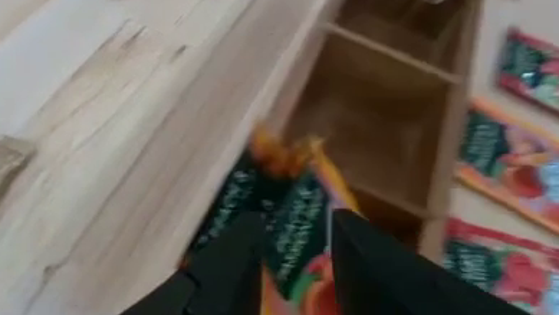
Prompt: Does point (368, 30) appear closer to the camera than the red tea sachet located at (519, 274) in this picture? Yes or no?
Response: no

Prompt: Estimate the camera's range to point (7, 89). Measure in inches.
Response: 8.6 in

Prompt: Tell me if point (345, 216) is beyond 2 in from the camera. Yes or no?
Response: yes

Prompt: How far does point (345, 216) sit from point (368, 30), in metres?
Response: 0.209 m

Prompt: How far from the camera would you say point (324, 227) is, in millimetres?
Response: 154 mm

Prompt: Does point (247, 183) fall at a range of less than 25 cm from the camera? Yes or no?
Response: yes

